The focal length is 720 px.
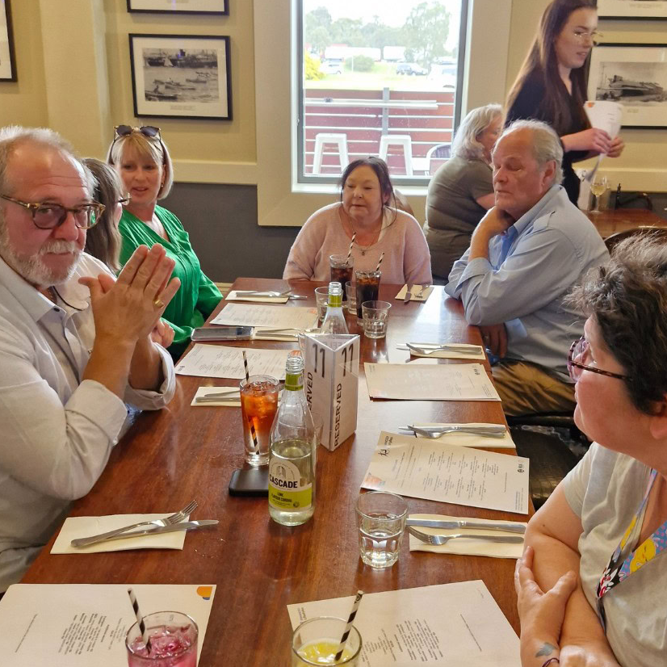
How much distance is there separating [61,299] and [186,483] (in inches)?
24.3

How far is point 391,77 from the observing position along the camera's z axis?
4.54 meters

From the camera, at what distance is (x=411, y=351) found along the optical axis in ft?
6.67

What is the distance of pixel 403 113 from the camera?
4.62 metres

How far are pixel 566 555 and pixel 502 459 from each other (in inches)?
13.1

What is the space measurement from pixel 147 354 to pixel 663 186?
3780 millimetres

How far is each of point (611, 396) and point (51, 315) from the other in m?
1.13

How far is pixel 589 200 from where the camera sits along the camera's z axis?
424cm

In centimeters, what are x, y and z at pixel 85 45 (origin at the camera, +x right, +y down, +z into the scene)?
(-141, -164, 414)

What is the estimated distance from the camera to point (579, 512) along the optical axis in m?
1.14

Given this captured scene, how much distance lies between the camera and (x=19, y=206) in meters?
1.45

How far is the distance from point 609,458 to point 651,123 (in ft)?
12.5

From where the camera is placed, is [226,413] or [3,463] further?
[226,413]

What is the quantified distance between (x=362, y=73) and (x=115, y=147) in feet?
7.23

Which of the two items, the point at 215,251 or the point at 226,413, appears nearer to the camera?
the point at 226,413

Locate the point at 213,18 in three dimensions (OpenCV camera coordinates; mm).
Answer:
(-699, -1840, 4233)

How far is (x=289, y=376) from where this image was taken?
47.0 inches

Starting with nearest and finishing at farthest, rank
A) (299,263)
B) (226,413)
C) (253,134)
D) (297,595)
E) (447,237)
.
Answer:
(297,595)
(226,413)
(299,263)
(447,237)
(253,134)

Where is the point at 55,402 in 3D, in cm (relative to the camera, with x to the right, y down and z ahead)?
(-51, 13, 131)

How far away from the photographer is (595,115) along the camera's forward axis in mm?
3598

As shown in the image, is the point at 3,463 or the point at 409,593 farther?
the point at 3,463

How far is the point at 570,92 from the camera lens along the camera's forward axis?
3.09 m

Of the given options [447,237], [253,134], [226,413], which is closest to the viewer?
[226,413]
